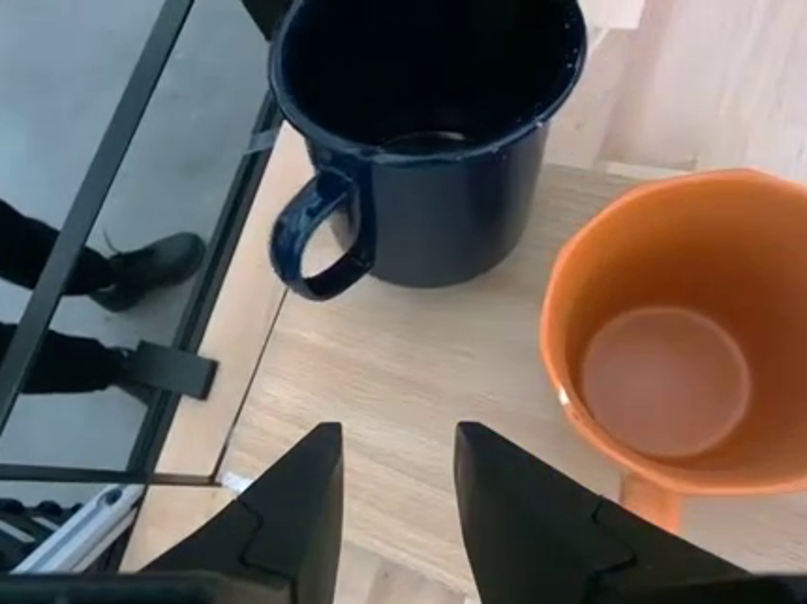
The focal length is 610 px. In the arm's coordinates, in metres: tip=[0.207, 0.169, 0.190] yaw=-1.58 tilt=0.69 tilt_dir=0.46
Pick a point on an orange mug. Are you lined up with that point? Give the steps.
Orange mug: pixel (730, 338)
Spot straight below the gripper: (515, 476)
Gap right in the picture ≈ 0.088 m
Gap up in the picture ≈ 0.049 m
Picture right, in the arm's axes = (cos(yaw), sin(yaw)) = (cos(-1.58), sin(-1.58)) = (-0.009, -1.000)
Picture up, in the arm's axes = (-sin(yaw), cos(yaw)) = (1.000, -0.009)
Move = gap right · picture right + gap up · picture up = 0.088 · (-0.009, -1.000) + 0.049 · (1.000, -0.009) = (0.048, -0.088) m
New position = tip + move = (0.207, 0.169) + (0.048, -0.088) = (0.255, 0.081) m
Distance to move = √(0.048² + (-0.088)²) = 0.100 m
Lined up (within 0.02 m)? 0.100 ≥ 0.02, so no
